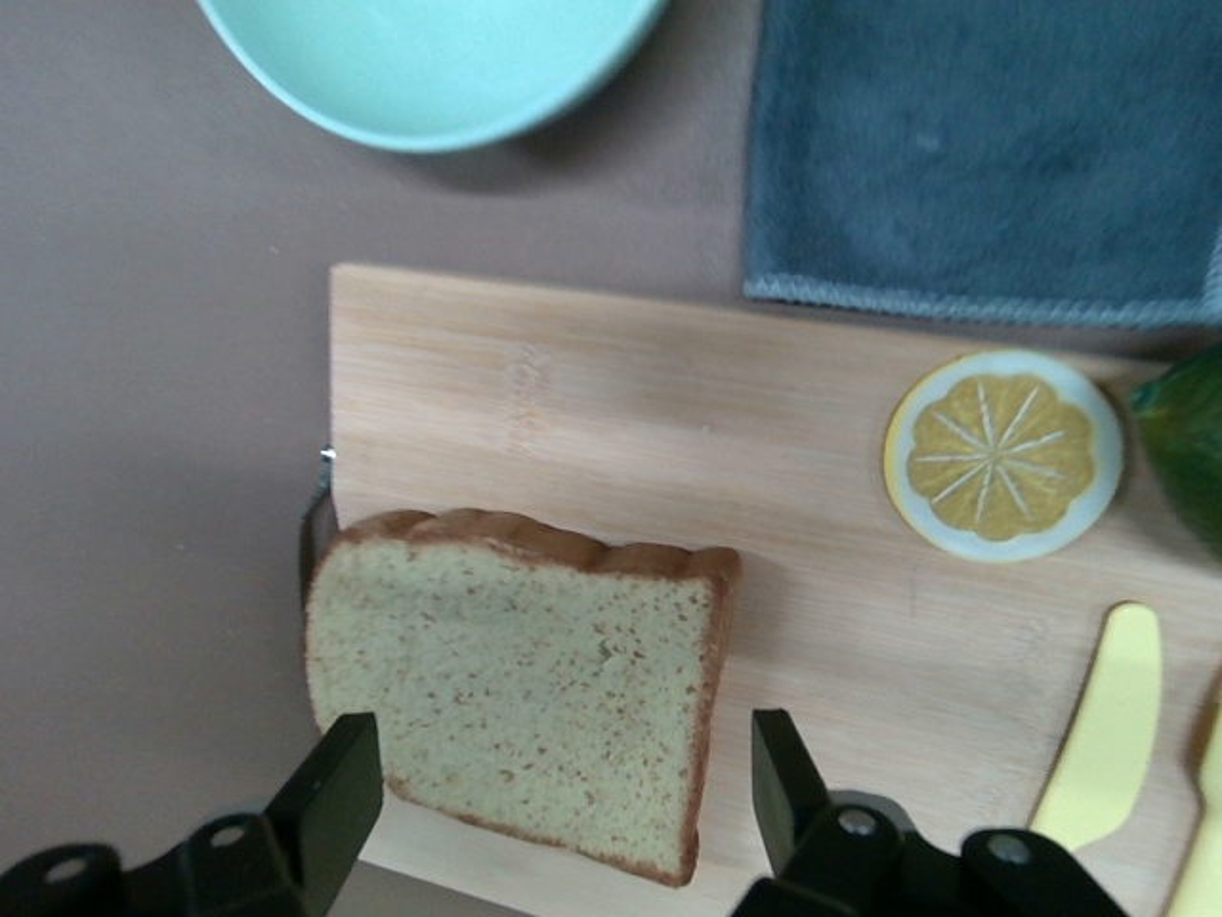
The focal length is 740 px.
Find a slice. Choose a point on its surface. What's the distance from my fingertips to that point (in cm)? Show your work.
Where the fingertips would meet: pixel (566, 730), depth: about 16.4 cm
Slice: pixel (537, 663), depth: about 23.8 cm
Forward = object depth - fingertip depth = 23.8 - 16.4 = 7.4 cm
Right of the fingertips: about -1.4 cm
Down from the fingertips: about 0.5 cm
Total distance = sqrt(forward^2 + right^2 + down^2) = sqrt(7.4^2 + (-1.4)^2 + 0.5^2) = 7.5 cm
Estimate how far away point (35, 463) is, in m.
0.304
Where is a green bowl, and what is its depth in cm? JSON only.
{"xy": [396, 75], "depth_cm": 20.0}
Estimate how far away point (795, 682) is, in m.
0.235
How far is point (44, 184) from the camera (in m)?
0.267
